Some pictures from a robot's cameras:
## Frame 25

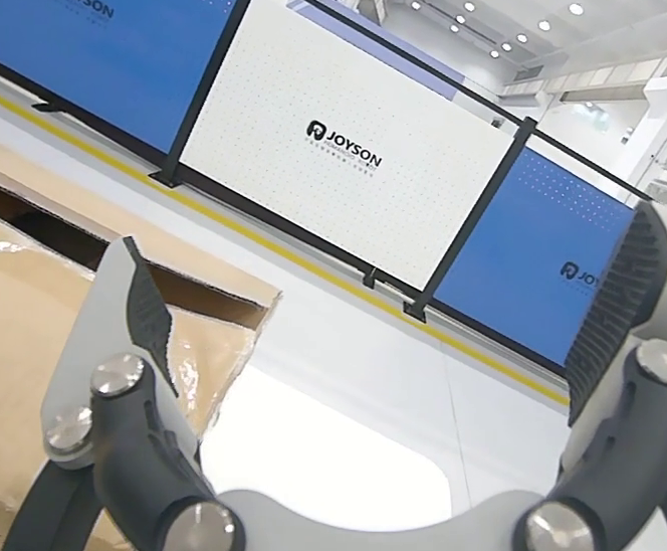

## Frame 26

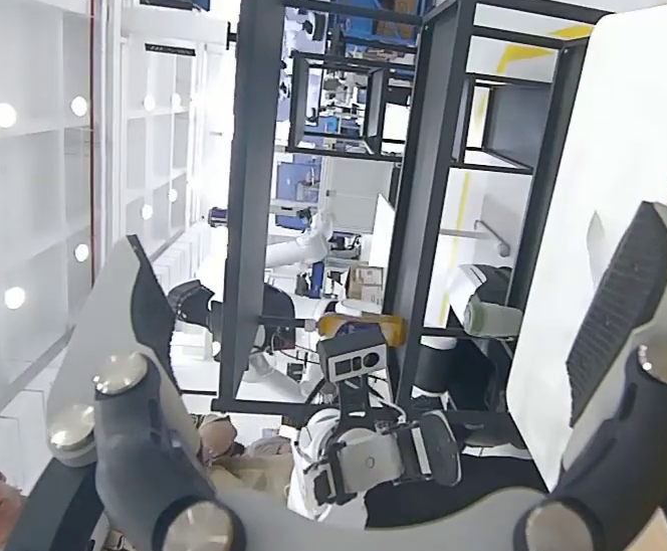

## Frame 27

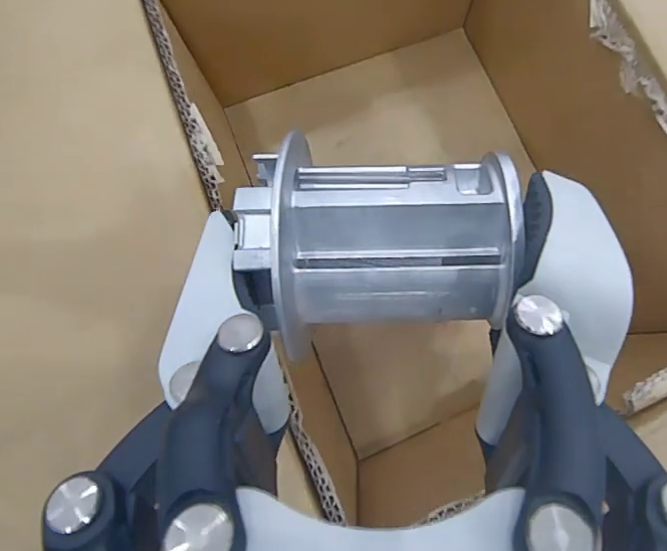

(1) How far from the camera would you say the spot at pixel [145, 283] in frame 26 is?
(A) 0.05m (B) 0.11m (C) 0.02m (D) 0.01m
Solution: B
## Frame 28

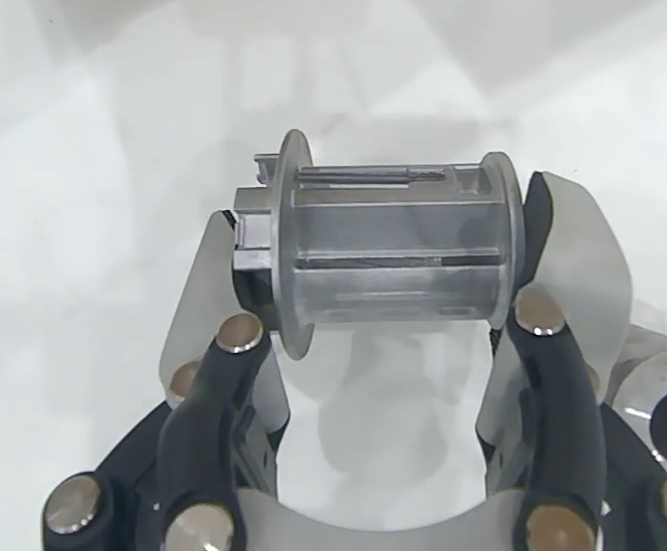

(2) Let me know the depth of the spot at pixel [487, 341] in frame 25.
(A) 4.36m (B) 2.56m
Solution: B
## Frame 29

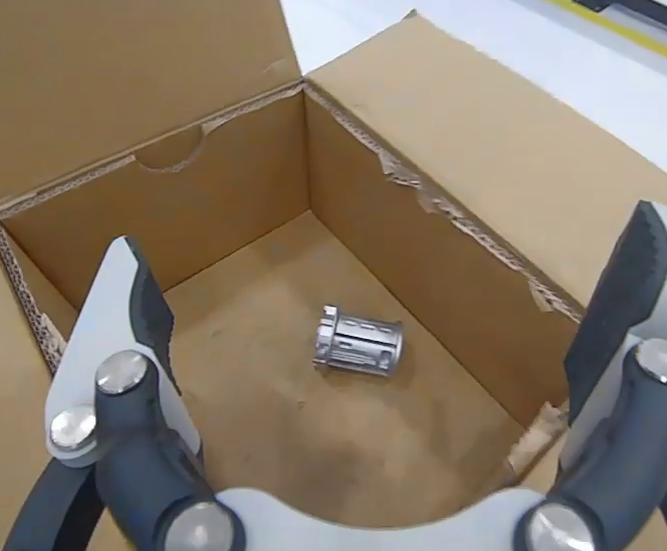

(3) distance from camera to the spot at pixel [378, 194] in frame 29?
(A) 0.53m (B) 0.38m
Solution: B
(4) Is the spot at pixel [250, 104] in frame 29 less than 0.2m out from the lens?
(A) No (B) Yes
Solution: A
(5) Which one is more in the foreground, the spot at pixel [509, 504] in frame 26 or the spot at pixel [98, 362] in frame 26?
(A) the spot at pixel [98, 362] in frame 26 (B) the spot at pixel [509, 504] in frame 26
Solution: B
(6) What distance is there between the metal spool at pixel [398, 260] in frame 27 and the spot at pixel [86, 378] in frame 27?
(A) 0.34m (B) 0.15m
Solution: B
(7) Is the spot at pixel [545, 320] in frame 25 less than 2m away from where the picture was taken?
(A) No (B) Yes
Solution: A
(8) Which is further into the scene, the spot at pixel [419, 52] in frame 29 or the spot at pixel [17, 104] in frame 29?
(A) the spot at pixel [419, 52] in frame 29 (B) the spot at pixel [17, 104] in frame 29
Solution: A
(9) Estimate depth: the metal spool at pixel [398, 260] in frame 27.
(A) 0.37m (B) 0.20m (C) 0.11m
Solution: C
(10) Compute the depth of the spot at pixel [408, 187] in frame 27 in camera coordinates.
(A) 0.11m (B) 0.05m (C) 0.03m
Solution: A
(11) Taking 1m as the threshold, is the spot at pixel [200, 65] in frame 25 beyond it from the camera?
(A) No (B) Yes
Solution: B
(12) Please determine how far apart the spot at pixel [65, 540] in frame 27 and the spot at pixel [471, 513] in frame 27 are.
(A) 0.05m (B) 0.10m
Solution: A
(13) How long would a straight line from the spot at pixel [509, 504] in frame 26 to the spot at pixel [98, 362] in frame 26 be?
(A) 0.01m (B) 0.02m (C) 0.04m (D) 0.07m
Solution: D
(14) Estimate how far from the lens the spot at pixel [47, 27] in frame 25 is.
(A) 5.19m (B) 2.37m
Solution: B
